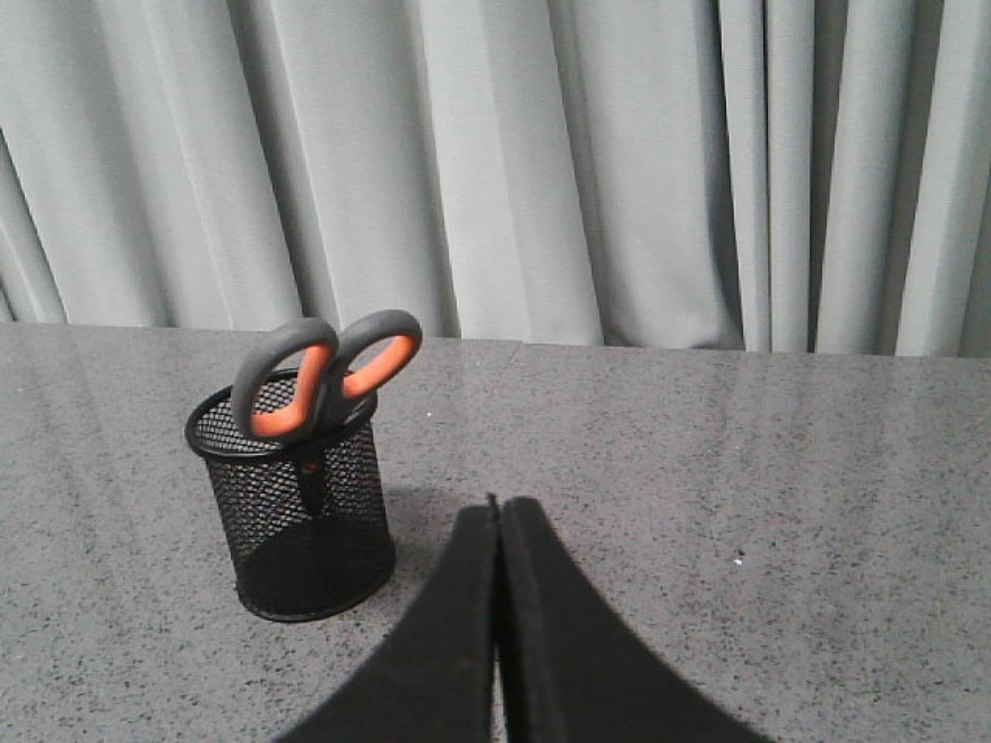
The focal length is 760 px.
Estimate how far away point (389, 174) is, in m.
0.653
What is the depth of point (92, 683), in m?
0.341
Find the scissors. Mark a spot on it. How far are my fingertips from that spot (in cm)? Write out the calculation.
Where the fingertips would meet: pixel (505, 561), depth ≈ 11.7 cm
Scissors: pixel (332, 390), depth ≈ 30.8 cm
Forward = object depth − fingertip depth = 30.8 − 11.7 = 19.1 cm
Right of the fingertips ≈ -7.0 cm
Down from the fingertips ≈ -1.7 cm
Total distance = √(forward² + right² + down²) = √(19.1² + (-7.0)² + (-1.7)²) = 20.4 cm
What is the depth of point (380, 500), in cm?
38.4
